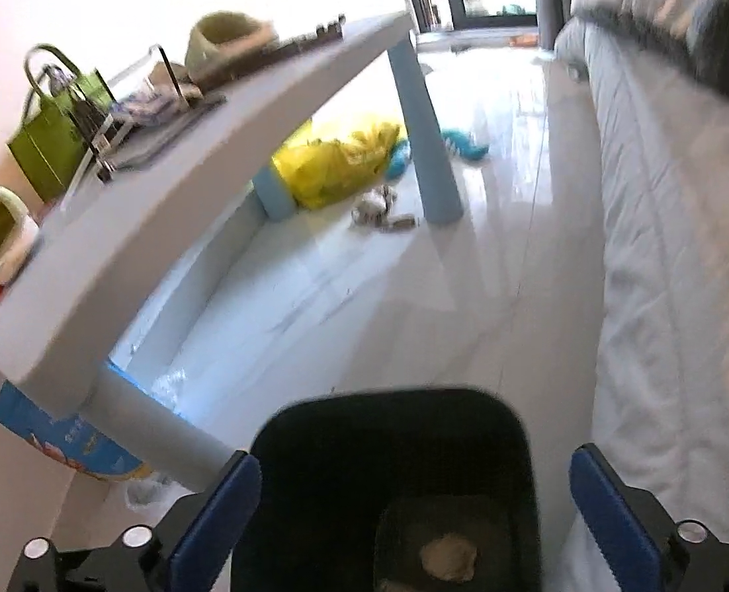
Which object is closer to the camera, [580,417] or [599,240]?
[580,417]

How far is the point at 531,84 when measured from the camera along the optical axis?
1236 mm

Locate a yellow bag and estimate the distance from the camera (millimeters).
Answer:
[336,158], 970 millimeters

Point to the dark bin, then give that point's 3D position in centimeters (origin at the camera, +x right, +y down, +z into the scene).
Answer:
(389, 419), at (1.9, 10.1, 32.2)

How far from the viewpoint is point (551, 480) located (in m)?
0.45

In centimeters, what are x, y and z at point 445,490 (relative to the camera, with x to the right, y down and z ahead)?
(9.7, 24.1, 45.6)

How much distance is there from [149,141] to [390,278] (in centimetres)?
51.4

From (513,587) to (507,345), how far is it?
1.209 feet

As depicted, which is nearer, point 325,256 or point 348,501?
point 348,501

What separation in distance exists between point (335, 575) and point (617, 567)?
41.8 cm

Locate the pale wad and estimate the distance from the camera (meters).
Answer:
[448,559], 0.399 meters

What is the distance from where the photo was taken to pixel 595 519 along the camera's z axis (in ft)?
0.26

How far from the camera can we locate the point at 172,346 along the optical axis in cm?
85.8

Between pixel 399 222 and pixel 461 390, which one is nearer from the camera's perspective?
pixel 461 390

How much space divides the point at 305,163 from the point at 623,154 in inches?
30.82

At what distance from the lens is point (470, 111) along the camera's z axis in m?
1.18

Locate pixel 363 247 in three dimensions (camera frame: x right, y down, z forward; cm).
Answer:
(-0.3, -10.5, 87.3)

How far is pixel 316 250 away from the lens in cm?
92.3

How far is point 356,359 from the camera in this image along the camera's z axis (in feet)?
2.25

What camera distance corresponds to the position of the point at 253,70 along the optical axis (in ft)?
1.54
